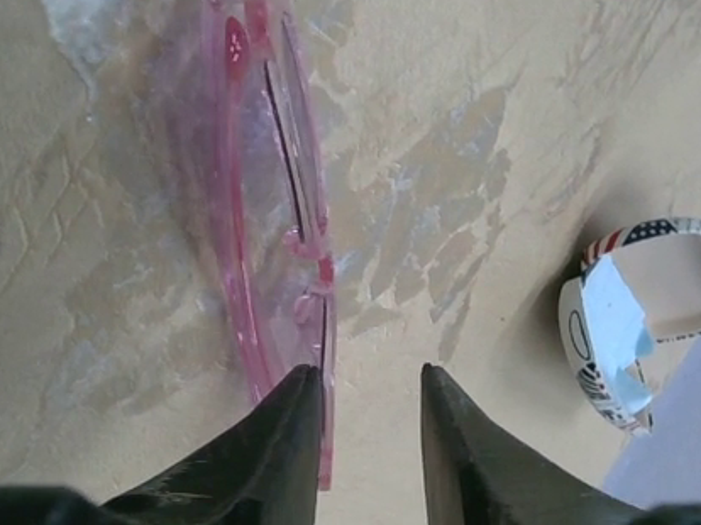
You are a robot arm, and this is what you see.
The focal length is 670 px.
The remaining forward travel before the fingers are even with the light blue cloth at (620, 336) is 6 in.
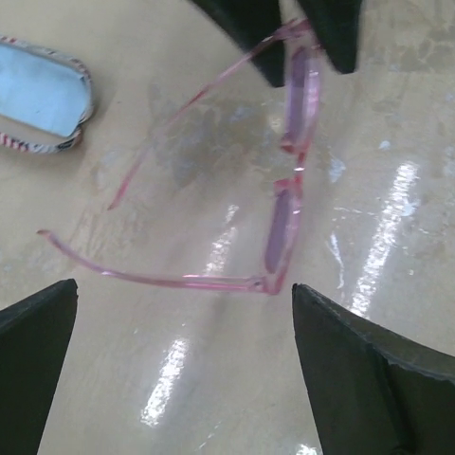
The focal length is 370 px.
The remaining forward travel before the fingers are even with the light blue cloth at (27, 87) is 11 in.
